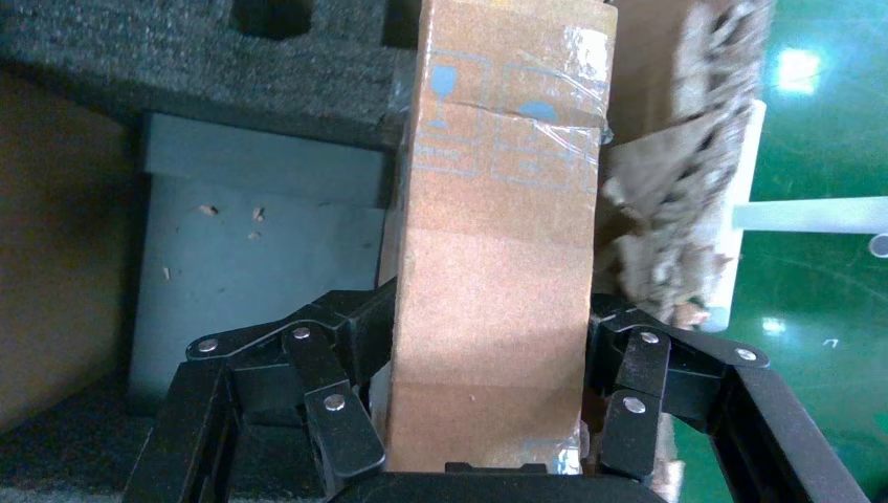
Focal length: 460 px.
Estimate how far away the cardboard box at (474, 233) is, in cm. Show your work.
Physical span ~ 5.0 cm
Edges: (405, 228), (591, 243)
Span in pixels = sqrt((591 - 405)**2 + (243 - 228)**2) = 187 px
Distance from the camera = focal length * physical span / span in pixels = 460 * 5.0 / 187 = 12.3 cm
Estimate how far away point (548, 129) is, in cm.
12.2
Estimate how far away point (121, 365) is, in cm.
37.2
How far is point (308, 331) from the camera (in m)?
0.109
